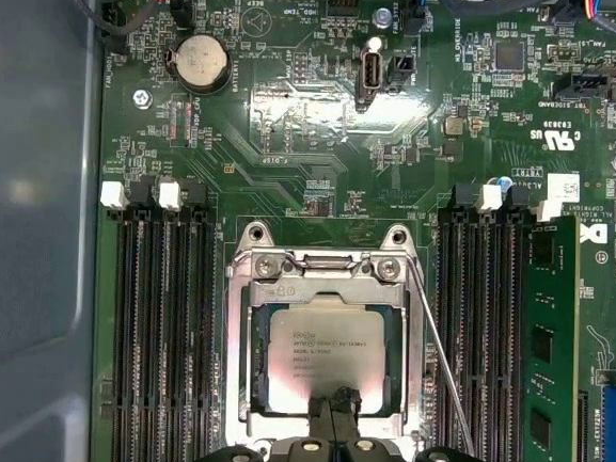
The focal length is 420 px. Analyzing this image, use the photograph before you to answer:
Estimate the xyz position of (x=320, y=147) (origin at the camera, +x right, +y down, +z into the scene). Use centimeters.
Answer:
(0.5, -3.3, 17.0)

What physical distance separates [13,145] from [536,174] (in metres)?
0.185

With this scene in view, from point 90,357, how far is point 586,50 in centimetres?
23.5

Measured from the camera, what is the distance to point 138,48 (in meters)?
0.170

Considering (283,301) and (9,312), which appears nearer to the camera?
(9,312)

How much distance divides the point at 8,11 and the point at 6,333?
0.301ft

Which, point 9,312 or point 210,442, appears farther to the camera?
point 210,442

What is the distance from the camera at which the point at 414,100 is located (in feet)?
0.563

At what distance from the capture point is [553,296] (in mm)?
146

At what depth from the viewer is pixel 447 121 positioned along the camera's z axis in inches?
6.67

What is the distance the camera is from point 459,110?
17.1 centimetres

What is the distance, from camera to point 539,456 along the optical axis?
150 millimetres

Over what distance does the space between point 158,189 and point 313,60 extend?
0.081 meters

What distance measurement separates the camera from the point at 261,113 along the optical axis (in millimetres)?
170

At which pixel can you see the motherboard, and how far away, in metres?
[284, 140], 0.170 metres

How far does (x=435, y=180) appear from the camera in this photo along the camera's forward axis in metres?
0.170

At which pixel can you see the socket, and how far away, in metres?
(243, 343), 0.163 metres

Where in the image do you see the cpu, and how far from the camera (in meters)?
[324, 347], 0.158 meters

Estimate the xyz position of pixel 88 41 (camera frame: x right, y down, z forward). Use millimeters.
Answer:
(-84, -73, 162)
